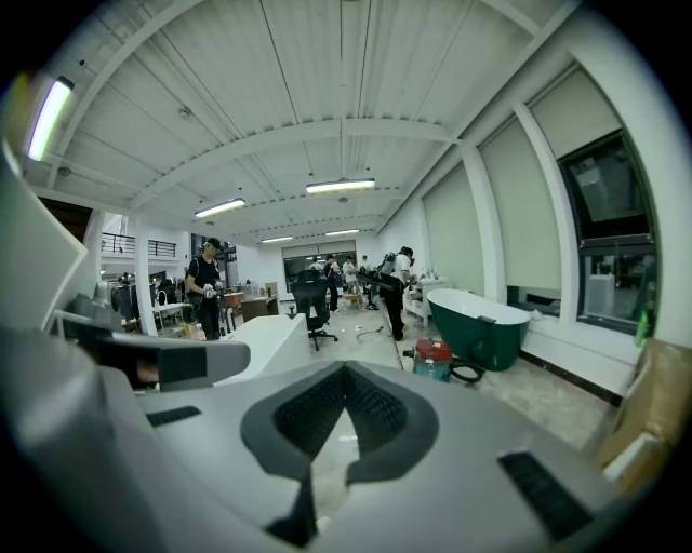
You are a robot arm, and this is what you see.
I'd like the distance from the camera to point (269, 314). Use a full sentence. From the viewpoint of this photo, point (269, 314) is 9.9 ft away.
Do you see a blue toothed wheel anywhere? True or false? False.
